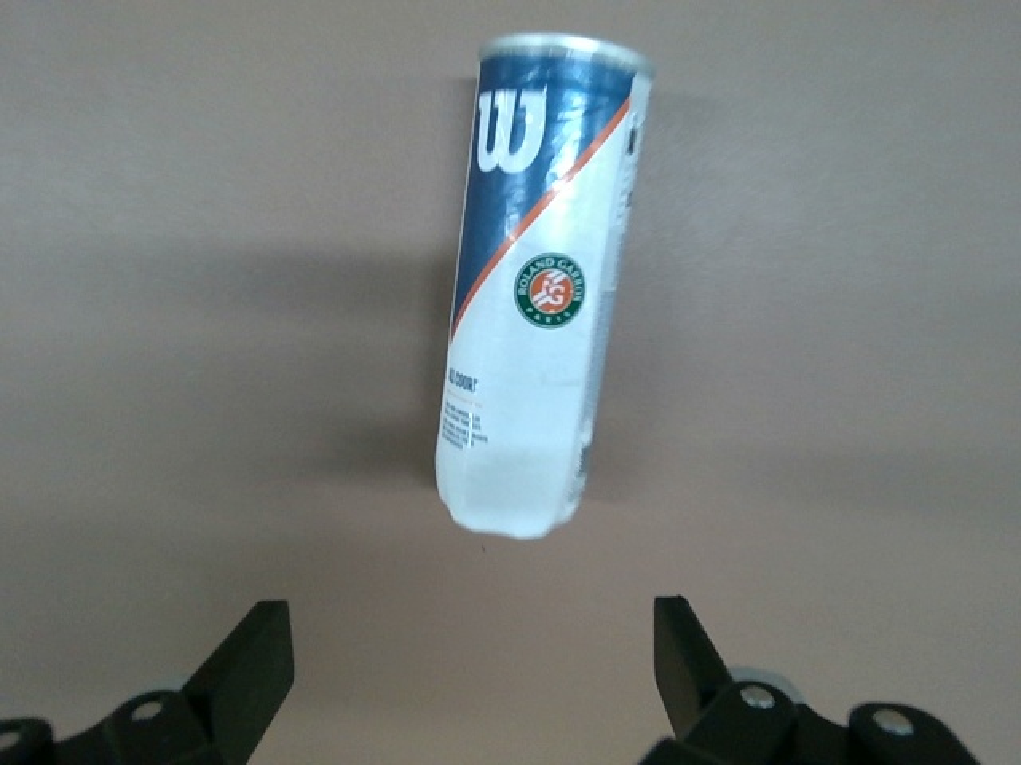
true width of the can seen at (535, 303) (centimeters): 7
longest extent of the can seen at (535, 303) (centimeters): 21
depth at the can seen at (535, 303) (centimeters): 26
